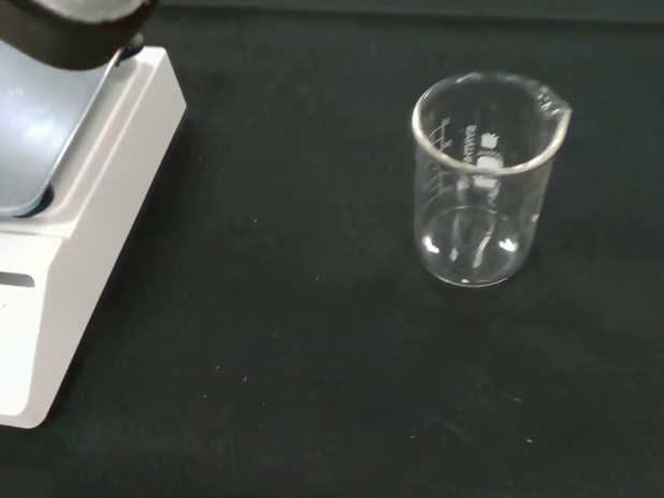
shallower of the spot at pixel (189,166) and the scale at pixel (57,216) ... scale at pixel (57,216)
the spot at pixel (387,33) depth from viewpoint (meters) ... 0.492
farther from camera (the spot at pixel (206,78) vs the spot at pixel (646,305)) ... spot at pixel (206,78)
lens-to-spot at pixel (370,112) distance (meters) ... 0.442
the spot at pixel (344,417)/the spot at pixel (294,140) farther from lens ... spot at pixel (294,140)
